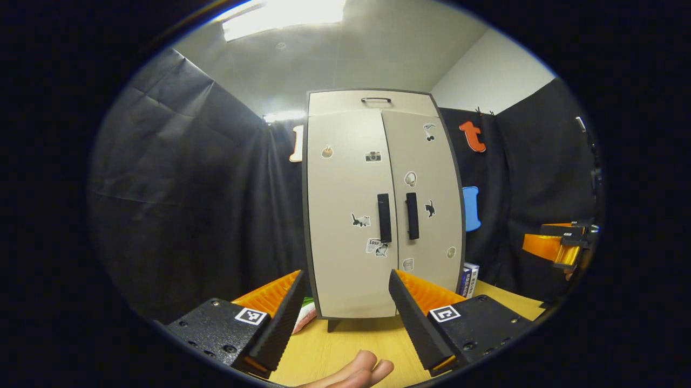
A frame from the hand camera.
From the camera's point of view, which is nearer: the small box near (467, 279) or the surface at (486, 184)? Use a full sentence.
Comparing the small box near (467, 279) with the surface at (486, 184), the nearer to the camera is the small box near (467, 279).
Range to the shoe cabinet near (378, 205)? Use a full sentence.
The shoe cabinet near (378, 205) has a depth from the camera of 45.9 cm.
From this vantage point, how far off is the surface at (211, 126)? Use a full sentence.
The surface at (211, 126) has a depth from the camera of 51.4 cm.
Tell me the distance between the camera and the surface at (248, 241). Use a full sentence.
The estimated depth of the surface at (248, 241) from the camera is 76.1 cm.
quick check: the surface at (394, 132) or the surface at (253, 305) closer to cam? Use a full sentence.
In this photo, of the surface at (394, 132) and the surface at (253, 305), the one closer to the camera is the surface at (253, 305).
